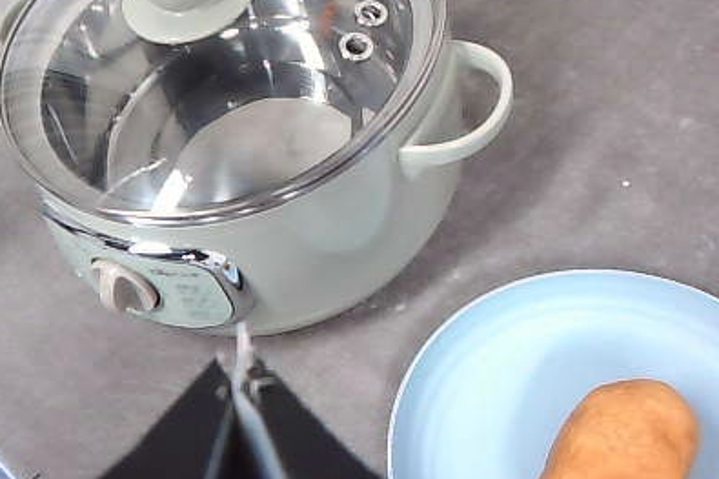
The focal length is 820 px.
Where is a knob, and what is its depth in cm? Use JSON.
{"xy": [124, 292], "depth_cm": 40.4}
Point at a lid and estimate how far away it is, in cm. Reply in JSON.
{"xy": [213, 0], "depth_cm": 40.1}
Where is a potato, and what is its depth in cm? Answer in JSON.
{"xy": [621, 456], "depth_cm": 34.1}
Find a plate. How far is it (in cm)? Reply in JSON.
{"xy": [488, 394], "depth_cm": 42.0}
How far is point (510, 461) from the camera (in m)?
0.402
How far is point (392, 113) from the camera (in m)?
0.370
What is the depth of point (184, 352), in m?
0.483
